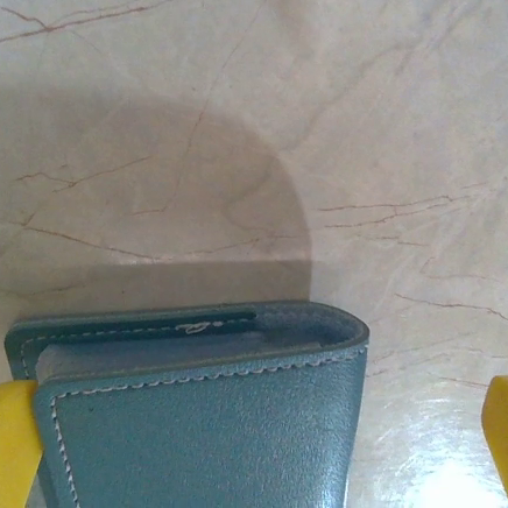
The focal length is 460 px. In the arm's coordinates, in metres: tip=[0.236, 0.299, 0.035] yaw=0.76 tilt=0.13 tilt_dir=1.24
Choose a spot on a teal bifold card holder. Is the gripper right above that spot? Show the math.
Teal bifold card holder: at (211, 406)
Going straight down, the gripper lands at: (264, 402)
Gap right in the picture ≈ -0.011 m
Gap up in the picture ≈ 0.000 m
Picture right, in the arm's axes = (cos(yaw), sin(yaw)) = (cos(0.76), sin(0.76)) = (0.725, 0.689)
Picture up, in the arm's axes = (-sin(yaw), cos(yaw)) = (-0.689, 0.725)
Move = gap right · picture right + gap up · picture up = -0.011 · (0.725, 0.689) + 0.000 · (-0.689, 0.725) = (-0.008, -0.008) m
Goal = tip + move = (0.236, 0.299) + (-0.008, -0.008) = (0.228, 0.291) m
Distance to move = √((-0.008)² + (-0.008)²) = 0.011 m
Lined up (within 0.02 m)? 0.011 < 0.02, so yes
